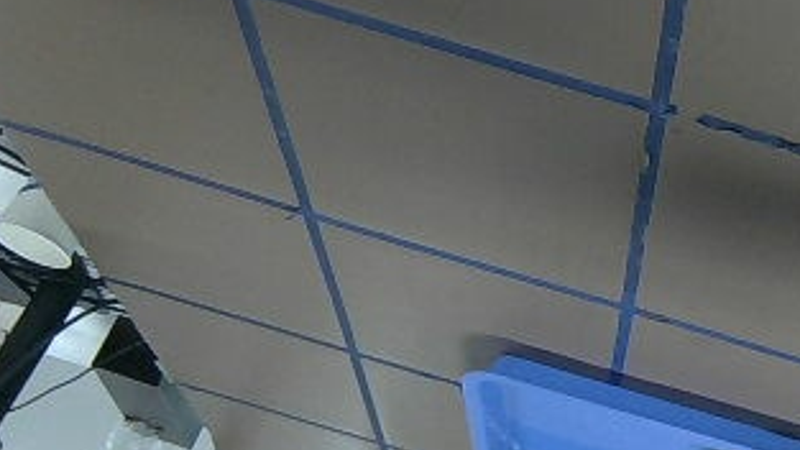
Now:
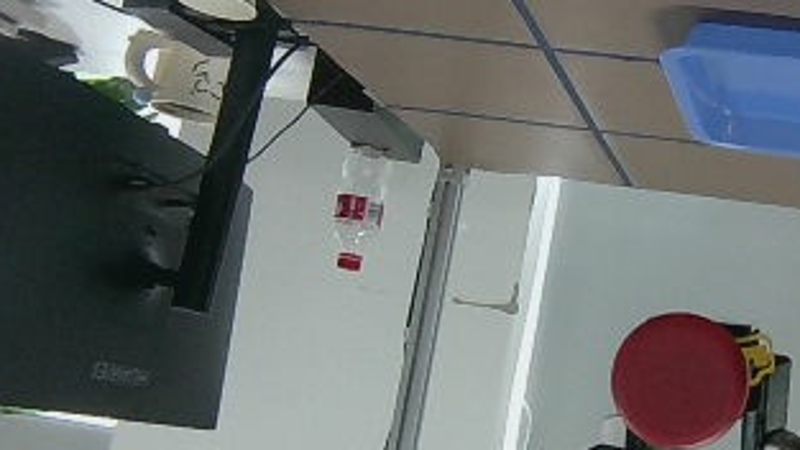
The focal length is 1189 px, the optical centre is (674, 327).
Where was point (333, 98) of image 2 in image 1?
[120, 365]
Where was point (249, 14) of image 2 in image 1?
[63, 263]
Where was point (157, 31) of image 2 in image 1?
out of view
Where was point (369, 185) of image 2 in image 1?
out of view
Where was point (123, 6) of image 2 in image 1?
out of view
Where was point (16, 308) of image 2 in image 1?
out of view
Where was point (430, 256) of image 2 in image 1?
out of view
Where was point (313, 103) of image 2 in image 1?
[97, 367]
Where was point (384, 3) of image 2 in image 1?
[204, 279]
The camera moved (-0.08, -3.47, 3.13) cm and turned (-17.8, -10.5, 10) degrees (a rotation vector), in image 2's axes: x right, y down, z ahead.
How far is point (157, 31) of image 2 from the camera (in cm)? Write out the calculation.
Match in image 1: out of view, so can't triangulate
Depth by eye ≈ 140.6 cm
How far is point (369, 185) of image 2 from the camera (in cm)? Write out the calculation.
Match in image 1: out of view, so can't triangulate
Depth by eye ≈ 155.7 cm
